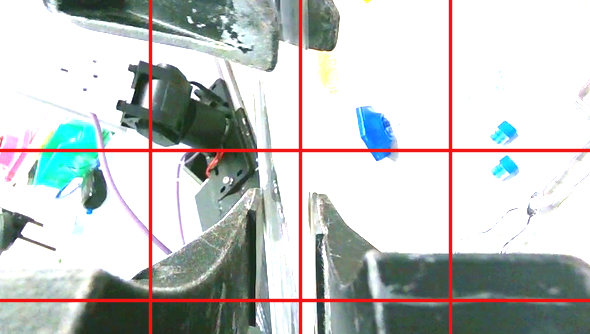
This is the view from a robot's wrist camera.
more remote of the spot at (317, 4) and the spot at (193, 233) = The spot at (193, 233)
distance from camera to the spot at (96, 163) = 34.5 inches
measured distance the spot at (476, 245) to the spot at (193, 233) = 14.8 inches
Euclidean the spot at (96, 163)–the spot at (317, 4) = 34.8 inches
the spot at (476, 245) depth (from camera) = 11.5 inches
